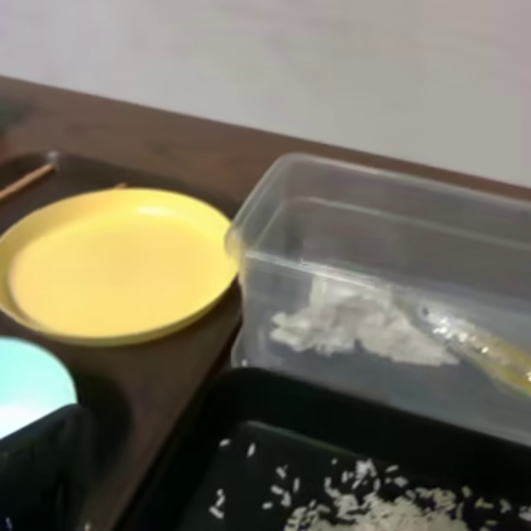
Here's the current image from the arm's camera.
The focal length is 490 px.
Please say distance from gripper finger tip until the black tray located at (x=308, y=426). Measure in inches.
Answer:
About 7.9 inches
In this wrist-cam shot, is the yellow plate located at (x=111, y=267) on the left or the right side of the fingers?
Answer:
Left
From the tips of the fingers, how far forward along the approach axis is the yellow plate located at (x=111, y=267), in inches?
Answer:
About 10.9 inches
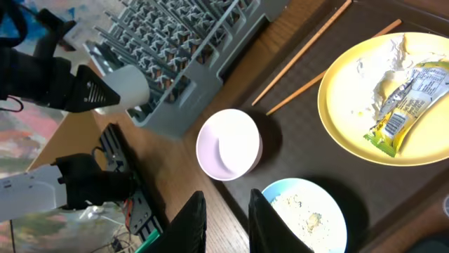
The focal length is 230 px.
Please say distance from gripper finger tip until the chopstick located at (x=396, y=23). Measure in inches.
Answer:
About 15.6 inches
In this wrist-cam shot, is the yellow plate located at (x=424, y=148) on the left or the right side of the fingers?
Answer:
Right
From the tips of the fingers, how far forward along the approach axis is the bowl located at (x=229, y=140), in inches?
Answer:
About 11.8 inches
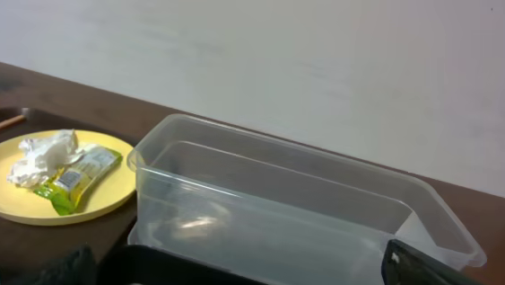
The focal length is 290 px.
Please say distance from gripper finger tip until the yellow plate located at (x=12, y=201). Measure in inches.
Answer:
About 12.4 inches
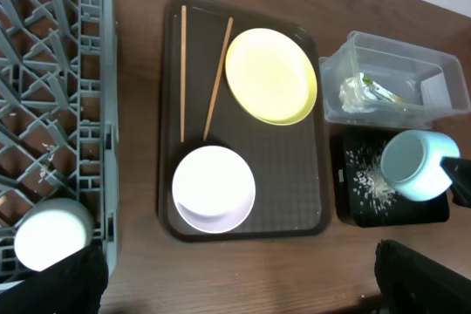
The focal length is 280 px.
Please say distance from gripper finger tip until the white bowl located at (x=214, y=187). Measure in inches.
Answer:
About 13.3 inches
